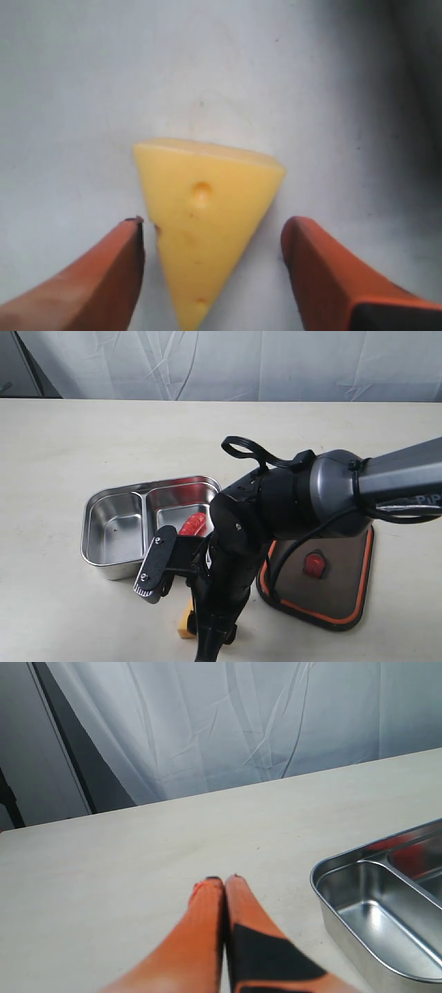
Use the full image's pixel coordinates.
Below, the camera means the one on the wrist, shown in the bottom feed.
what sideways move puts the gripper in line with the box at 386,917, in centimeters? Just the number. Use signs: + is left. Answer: -16.5
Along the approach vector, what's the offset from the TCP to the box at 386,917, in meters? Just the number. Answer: 0.184
